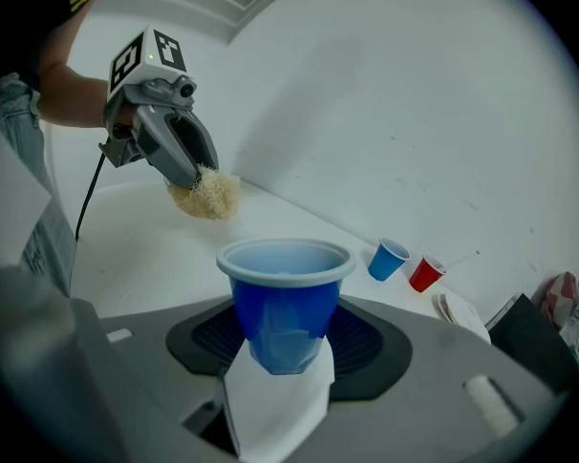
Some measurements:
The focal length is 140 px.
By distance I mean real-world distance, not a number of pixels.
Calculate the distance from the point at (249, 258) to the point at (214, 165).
About 129 millimetres, straight-line.
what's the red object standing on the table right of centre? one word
Cup
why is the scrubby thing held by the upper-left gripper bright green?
It's not green, it's tan.
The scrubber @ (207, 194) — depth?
112 millimetres, roughly.
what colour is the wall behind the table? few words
White or off-white
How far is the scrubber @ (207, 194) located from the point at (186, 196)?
Close to 29 millimetres.
